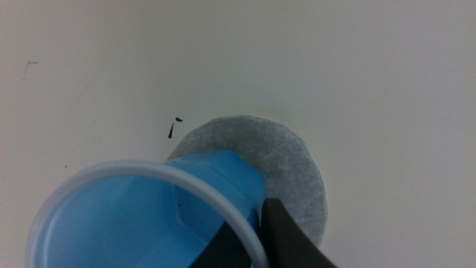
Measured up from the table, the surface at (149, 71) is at 0cm.
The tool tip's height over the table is 5cm.
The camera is 17cm above the table.
